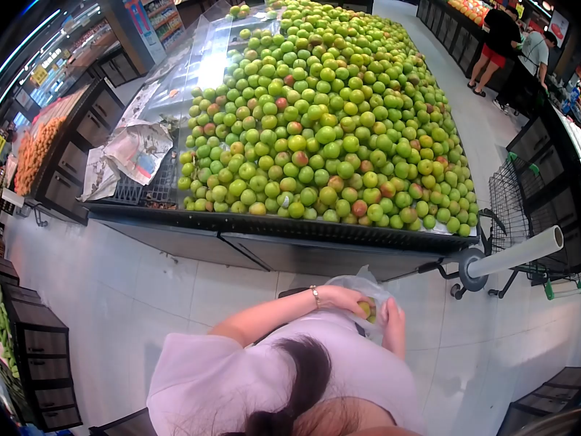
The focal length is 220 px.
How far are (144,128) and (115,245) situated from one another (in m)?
1.354

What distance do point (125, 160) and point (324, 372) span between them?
0.810 meters

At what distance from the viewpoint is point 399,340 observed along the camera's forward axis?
32.6 centimetres

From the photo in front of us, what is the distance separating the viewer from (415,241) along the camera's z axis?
545mm

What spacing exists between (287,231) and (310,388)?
1.557 feet

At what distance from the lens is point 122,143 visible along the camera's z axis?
0.611 metres

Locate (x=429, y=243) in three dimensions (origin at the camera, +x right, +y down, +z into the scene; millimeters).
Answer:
(395, 70, 546)

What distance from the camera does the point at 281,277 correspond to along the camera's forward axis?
53.30 inches

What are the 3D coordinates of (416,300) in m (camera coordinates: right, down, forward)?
(0.783, 0.510, 1.163)

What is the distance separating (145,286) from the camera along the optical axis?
1.320 meters

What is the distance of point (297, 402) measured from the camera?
14.2cm

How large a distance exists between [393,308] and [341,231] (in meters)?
0.250

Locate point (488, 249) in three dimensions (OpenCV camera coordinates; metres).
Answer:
(1.073, 0.160, 0.846)

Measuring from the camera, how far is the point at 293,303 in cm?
41.8

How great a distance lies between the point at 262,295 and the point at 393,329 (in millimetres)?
1117

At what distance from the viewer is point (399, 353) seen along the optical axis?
12.45 inches

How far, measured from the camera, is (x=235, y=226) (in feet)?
2.021
